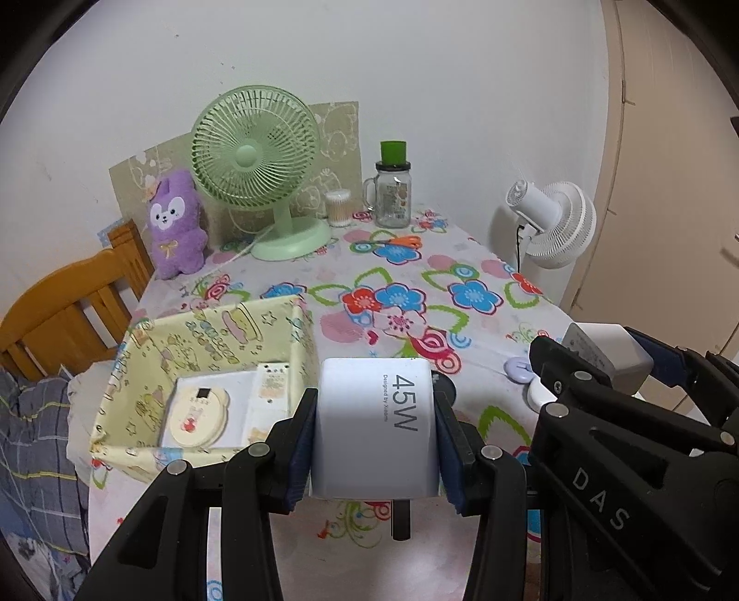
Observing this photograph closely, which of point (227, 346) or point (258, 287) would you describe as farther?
point (258, 287)

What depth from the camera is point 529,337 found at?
33.2 cm

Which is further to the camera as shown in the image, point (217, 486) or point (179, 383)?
point (179, 383)

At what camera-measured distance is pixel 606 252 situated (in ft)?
2.958

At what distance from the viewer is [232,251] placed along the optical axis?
54.9 centimetres

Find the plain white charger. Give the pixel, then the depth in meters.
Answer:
[610, 352], 0.100 meters

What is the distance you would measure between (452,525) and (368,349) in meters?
0.212

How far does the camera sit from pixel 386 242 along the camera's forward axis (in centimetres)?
53.3

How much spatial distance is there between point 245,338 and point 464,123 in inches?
28.93

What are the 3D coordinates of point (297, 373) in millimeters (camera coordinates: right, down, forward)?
(-52, 34, 190)

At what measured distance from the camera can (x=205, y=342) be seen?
25.8cm

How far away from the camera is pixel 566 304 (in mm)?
1218

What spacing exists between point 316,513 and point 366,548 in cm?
5.2

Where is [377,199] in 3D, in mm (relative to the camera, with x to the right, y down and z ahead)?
(11, -256, 552)

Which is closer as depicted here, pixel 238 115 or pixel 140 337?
pixel 140 337

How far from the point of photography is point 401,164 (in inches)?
19.46

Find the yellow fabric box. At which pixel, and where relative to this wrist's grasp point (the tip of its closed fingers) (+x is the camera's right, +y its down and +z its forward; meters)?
(208, 333), offset (-0.165, -0.025, 0.123)

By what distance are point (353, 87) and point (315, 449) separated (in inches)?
26.53

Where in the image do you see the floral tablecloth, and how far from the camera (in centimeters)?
[416,296], 40.2 centimeters

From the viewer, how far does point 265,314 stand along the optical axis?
0.833ft
